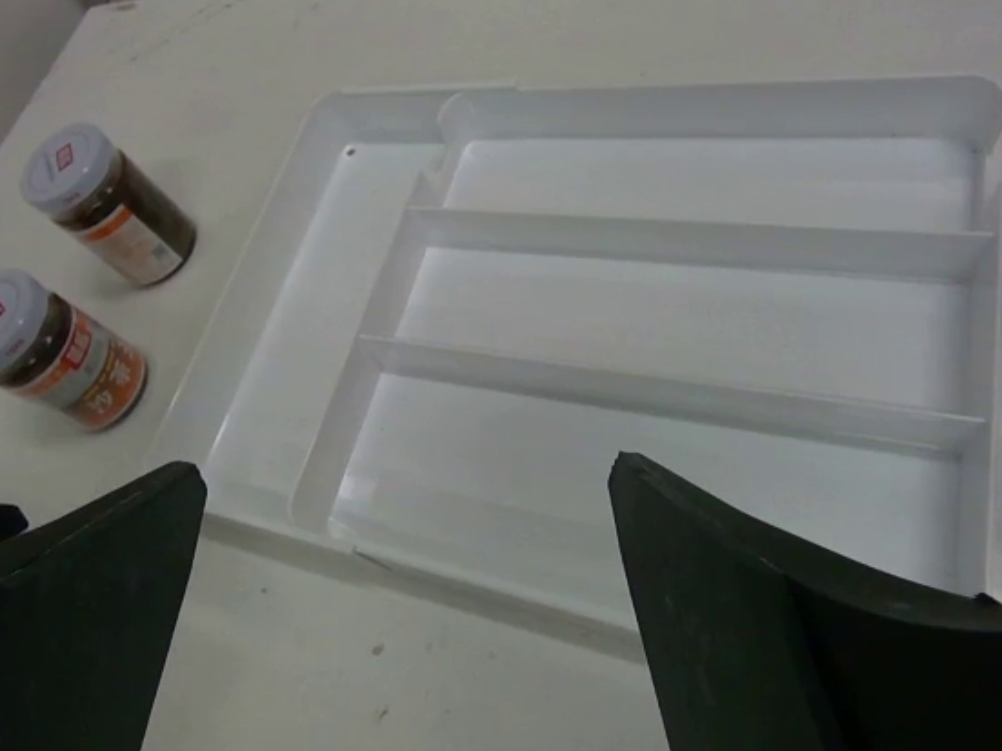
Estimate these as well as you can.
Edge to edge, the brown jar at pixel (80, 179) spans 5.6 centimetres.
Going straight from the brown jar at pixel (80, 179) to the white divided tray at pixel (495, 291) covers 25.0 centimetres.
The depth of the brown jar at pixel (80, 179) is 41.3 centimetres.
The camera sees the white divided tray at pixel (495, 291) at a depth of 38.2 centimetres.
